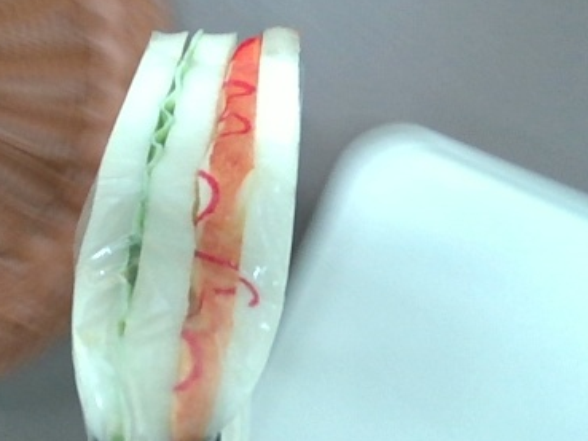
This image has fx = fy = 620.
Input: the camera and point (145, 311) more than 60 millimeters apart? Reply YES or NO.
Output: YES
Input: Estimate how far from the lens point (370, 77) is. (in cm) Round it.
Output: 31 centimeters
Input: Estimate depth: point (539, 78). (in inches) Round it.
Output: 12 inches
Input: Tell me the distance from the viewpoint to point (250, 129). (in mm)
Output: 147 millimeters
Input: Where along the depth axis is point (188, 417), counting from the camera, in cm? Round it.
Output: 12 centimeters
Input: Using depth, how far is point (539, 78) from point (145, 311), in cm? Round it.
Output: 26 centimeters
